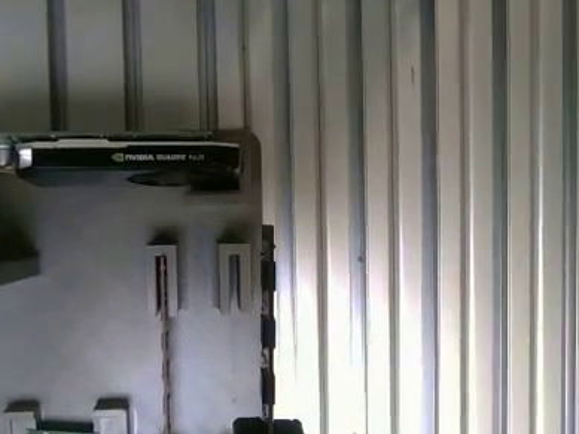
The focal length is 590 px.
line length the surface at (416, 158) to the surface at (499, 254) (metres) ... 0.072
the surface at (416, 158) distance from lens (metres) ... 0.329
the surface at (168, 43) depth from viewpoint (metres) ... 0.308
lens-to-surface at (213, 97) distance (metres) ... 0.311
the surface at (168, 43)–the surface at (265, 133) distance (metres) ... 0.068
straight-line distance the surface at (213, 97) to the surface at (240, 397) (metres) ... 0.160
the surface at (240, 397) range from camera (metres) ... 0.309
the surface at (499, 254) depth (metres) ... 0.337
